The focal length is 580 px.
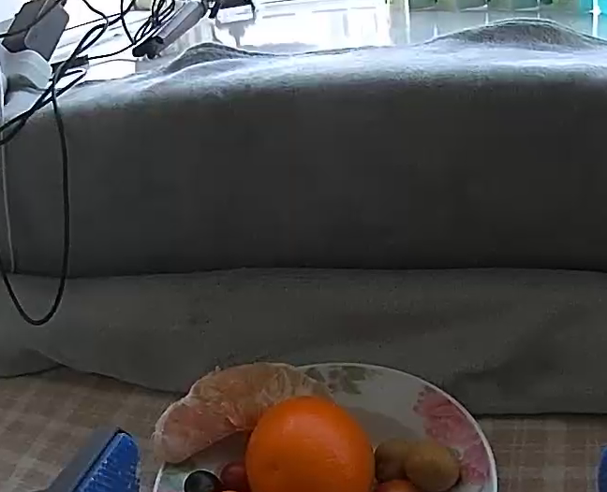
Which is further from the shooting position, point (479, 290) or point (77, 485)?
point (479, 290)

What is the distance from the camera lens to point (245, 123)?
348mm

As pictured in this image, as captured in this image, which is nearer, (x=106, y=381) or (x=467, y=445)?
(x=467, y=445)

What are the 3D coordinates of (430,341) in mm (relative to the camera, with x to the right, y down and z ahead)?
(77, 59, 345)

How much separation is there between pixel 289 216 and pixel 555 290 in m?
0.171

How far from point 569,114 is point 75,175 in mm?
333

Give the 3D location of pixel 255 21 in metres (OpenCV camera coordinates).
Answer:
(-0.082, -0.358, 0.870)

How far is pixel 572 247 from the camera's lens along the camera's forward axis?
12.77 inches

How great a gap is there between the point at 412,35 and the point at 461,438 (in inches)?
17.35

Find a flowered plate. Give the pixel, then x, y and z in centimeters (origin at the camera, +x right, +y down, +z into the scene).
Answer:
(471,483), at (8.3, 12.0, 26.5)

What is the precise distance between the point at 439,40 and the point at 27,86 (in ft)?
1.197

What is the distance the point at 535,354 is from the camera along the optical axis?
0.320m

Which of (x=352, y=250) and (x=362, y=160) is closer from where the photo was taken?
(x=362, y=160)

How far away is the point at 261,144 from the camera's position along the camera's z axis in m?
0.352

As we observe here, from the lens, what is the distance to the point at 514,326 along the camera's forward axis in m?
0.324

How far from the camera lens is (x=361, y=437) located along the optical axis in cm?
27.4

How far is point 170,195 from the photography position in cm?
38.7

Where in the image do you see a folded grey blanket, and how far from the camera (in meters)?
[362, 171], 0.342 meters

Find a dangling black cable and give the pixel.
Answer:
(25, 246)

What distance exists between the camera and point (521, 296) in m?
0.325
